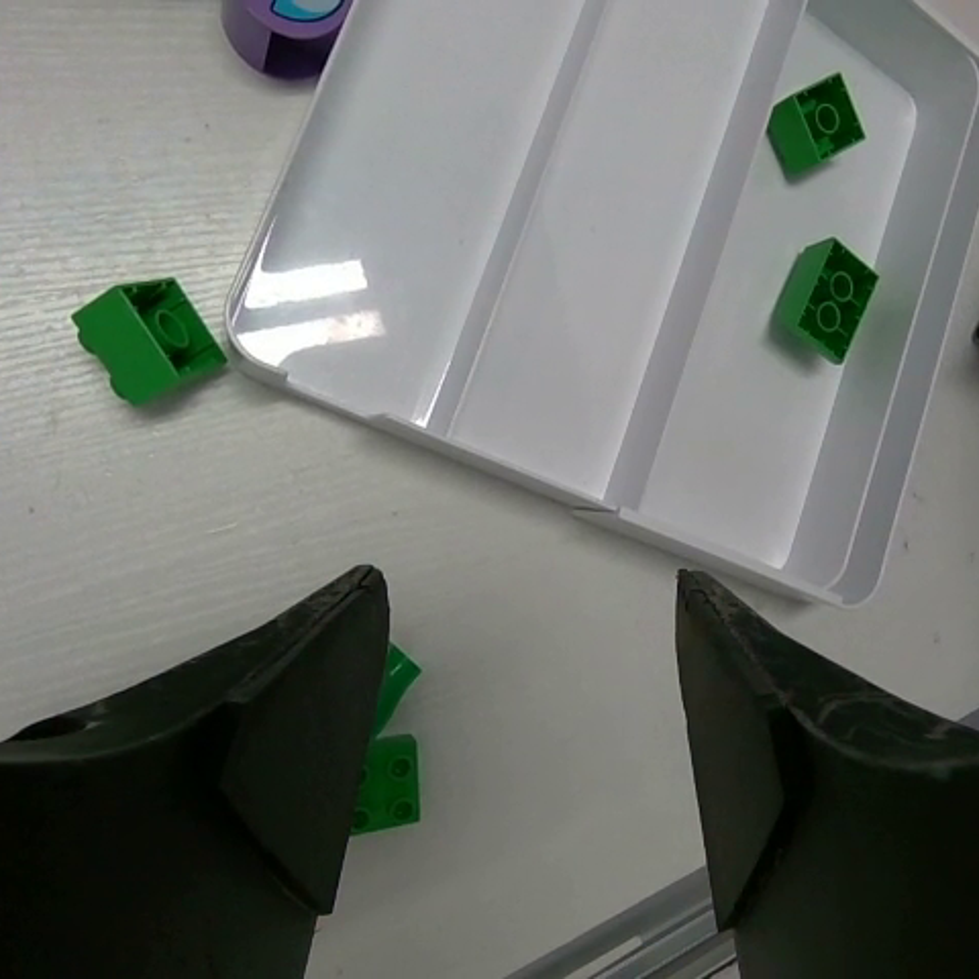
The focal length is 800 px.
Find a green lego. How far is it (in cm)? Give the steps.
Pixel: (139, 327)
Edge pixels: (112, 287), (177, 386)
Apparent span = √((177 − 112)² + (386 − 287)²) = 118 px
True span ≈ 3.3 cm
Distance = focal length × true span ÷ apparent span = 800 × 3.3 ÷ 118 = 22.4 cm
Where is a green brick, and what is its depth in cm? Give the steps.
Pixel: (825, 296)
Edge pixels: (805, 340), (849, 252)
Apparent span = √((849 − 805)² + (340 − 252)²) = 98 px
True span ≈ 4.7 cm
Distance = focal length × true span ÷ apparent span = 800 × 4.7 ÷ 98 = 38.4 cm
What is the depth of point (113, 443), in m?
0.262
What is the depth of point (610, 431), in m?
0.337
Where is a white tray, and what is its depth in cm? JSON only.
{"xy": [535, 229], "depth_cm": 32.1}
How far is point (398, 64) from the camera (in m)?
0.296
